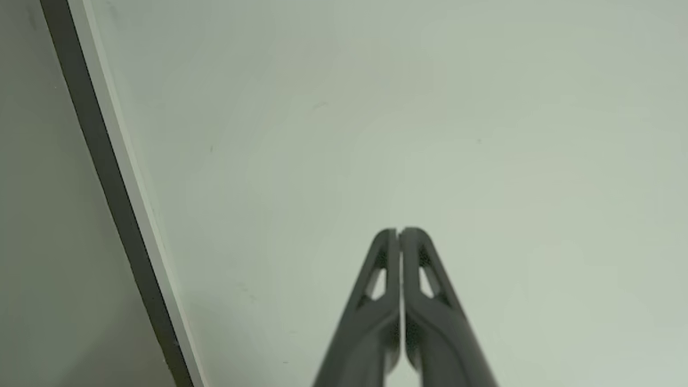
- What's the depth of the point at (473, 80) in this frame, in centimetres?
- About 60.1 cm
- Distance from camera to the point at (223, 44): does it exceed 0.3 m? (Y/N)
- Y
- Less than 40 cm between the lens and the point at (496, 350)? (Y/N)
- N
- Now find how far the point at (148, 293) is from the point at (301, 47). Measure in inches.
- About 22.0 in
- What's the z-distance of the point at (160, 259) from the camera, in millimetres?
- About 814 mm
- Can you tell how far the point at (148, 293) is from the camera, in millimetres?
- About 858 mm
